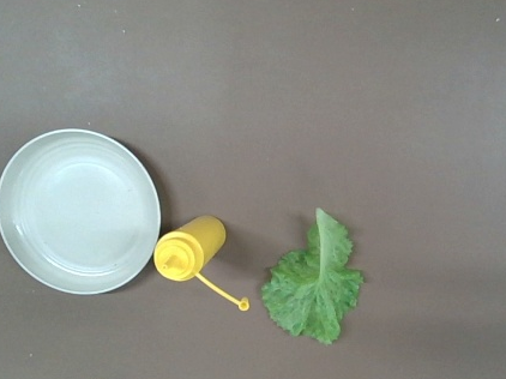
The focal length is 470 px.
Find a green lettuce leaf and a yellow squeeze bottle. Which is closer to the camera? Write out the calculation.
Green lettuce leaf: pixel (308, 295), depth ≈ 56.4 cm
Yellow squeeze bottle: pixel (188, 247), depth ≈ 42.6 cm
Compare the depths: 42.6 < 56.4
Closer to the camera: yellow squeeze bottle
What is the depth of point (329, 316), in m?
0.566
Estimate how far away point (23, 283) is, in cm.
59.2
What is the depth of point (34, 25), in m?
0.541
